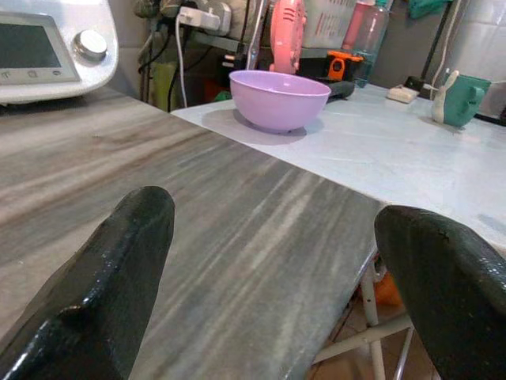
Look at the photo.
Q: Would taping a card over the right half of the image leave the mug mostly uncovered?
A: no
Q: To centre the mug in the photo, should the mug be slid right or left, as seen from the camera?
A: left
